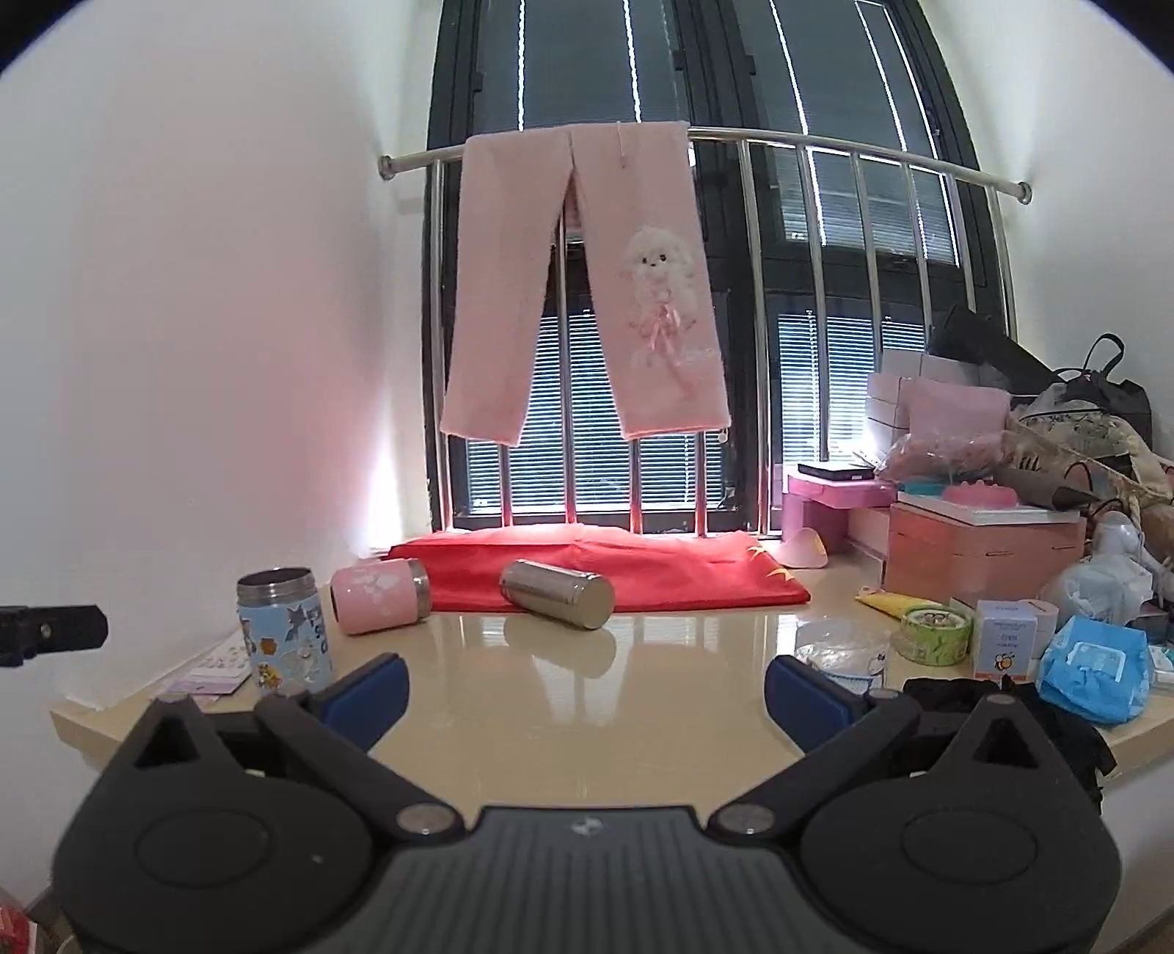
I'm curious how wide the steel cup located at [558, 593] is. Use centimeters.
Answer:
around 6.4 centimeters
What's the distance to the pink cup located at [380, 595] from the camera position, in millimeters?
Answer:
around 610 millimeters
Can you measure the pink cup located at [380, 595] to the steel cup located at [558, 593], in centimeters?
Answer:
around 21.4 centimeters
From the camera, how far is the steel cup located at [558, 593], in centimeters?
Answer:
around 64.0 centimeters
